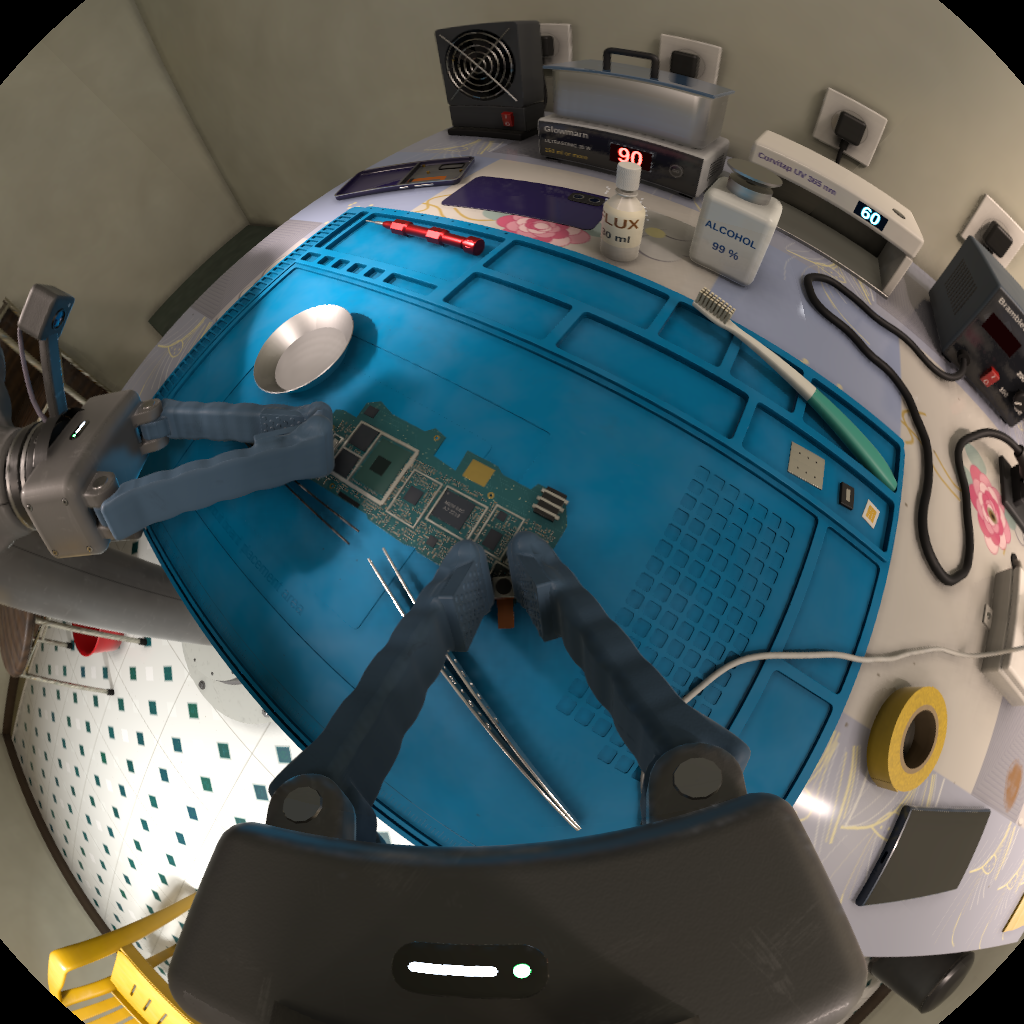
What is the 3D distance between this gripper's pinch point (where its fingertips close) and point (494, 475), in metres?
0.05

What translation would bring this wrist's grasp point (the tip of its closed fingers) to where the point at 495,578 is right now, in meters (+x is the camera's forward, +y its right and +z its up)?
(0.001, -0.002, -0.005)

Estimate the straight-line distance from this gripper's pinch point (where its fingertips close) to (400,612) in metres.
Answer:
0.05

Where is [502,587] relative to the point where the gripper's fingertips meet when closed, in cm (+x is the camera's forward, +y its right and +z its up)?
(-0.2, 0.1, -0.8)

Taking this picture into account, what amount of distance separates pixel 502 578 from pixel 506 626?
0.02 m

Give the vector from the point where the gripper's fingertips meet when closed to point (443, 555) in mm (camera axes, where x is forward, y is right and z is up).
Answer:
(13, -27, 4)

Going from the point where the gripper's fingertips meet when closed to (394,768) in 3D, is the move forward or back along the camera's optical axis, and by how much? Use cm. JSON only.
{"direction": "back", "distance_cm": 2.0}

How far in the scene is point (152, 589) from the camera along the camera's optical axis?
51.4cm

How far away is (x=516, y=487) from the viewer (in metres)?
0.20

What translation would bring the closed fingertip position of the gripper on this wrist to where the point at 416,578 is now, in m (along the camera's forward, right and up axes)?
(0.012, -0.041, -0.007)

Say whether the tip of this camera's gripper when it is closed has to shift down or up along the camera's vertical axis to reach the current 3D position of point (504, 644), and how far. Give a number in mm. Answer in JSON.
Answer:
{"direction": "down", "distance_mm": 34}

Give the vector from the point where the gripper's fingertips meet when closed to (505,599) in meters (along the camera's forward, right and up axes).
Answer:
(0.002, 0.002, -0.014)

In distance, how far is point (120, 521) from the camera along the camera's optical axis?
0.12m

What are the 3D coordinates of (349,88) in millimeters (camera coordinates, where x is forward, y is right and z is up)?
(486, -368, 959)

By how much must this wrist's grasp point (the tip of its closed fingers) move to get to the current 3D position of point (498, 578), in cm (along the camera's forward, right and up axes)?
(0.1, -0.1, -0.5)

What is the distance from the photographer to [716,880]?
0.03 meters

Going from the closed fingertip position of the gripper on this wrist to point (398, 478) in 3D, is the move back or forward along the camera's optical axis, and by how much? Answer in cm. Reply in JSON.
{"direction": "forward", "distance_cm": 2.7}

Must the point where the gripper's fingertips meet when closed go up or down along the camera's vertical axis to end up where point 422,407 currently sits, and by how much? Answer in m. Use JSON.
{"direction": "up", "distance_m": 0.084}
